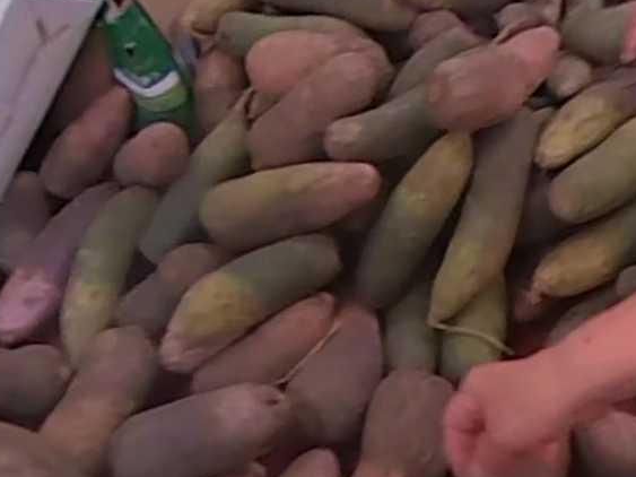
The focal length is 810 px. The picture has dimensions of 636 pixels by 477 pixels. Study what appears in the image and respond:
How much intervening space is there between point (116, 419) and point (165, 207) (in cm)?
21.6

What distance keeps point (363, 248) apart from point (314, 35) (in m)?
0.235

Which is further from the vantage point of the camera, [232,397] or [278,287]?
[278,287]

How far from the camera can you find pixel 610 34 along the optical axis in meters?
1.004

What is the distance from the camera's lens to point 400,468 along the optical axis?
0.676 meters

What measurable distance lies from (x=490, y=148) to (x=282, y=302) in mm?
247

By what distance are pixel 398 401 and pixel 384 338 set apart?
109 mm

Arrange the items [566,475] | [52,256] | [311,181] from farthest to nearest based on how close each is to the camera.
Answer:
[52,256] → [311,181] → [566,475]

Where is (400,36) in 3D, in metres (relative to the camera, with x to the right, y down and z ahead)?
(0.098, -0.239, 0.961)

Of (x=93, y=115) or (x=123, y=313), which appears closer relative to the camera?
(x=123, y=313)

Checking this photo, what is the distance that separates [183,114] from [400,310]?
35.9cm

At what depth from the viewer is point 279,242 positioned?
773 mm

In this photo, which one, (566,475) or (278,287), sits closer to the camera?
(566,475)

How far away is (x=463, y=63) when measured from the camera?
735 mm

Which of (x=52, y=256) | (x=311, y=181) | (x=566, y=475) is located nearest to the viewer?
(x=566, y=475)

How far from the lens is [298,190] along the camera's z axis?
0.755 m

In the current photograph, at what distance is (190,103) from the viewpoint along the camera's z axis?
95.3 centimetres

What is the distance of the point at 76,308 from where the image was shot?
31.02 inches

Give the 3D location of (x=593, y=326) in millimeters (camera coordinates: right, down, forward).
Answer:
(159, 51, 475)

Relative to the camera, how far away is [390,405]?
27.30 inches

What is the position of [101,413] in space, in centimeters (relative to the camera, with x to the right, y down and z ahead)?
(-19.4, 15.6, 73.0)

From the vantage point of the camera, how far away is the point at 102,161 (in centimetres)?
94.2

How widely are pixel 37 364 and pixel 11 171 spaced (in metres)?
0.255
